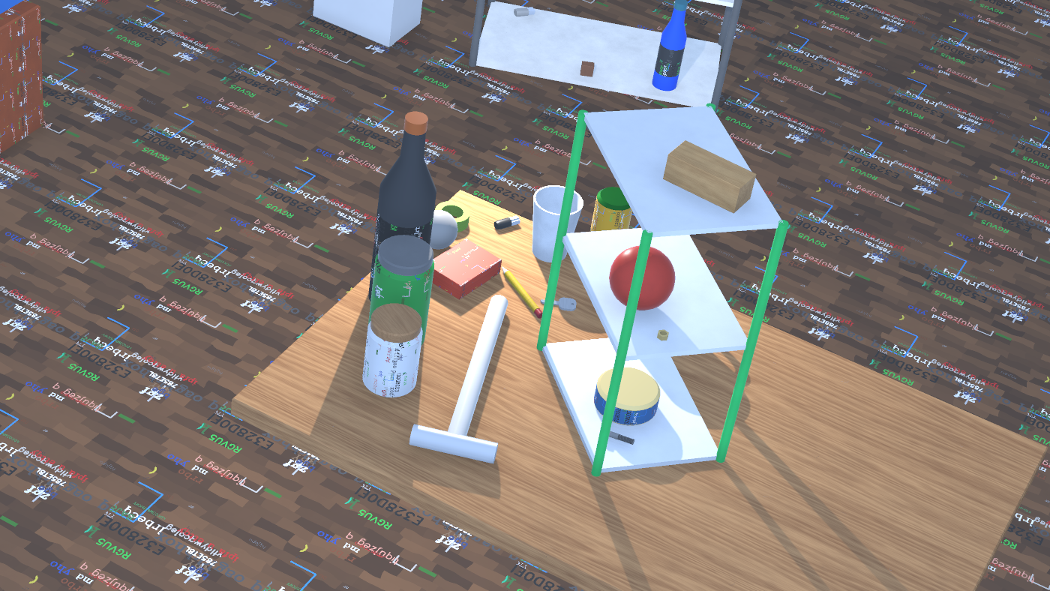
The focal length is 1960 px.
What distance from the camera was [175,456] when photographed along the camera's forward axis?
11.635ft

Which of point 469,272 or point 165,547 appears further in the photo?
point 165,547

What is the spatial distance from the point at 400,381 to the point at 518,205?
177.7cm

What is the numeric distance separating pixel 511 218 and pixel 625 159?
533 millimetres

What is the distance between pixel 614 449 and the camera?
8.305ft

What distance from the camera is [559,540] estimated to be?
240.2 cm

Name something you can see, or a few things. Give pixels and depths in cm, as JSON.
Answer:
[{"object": "plug", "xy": [506, 222], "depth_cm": 287.6}, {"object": "key", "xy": [565, 304], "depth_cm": 275.8}]

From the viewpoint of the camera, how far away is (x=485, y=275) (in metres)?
2.766

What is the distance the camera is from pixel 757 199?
7.687 ft

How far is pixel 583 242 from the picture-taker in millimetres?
2550

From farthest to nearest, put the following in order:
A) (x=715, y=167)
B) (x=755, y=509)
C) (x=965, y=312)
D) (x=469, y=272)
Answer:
(x=965, y=312)
(x=469, y=272)
(x=755, y=509)
(x=715, y=167)

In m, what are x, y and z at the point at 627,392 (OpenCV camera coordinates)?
(0.134, 0.128, 2.568)

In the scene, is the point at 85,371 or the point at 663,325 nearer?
the point at 663,325

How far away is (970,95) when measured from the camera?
4903mm

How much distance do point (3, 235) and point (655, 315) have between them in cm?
195.4

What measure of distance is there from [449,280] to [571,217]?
19.8cm

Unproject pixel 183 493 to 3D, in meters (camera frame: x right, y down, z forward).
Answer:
(-0.607, 0.351, 3.477)

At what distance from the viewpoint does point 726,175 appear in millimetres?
2307
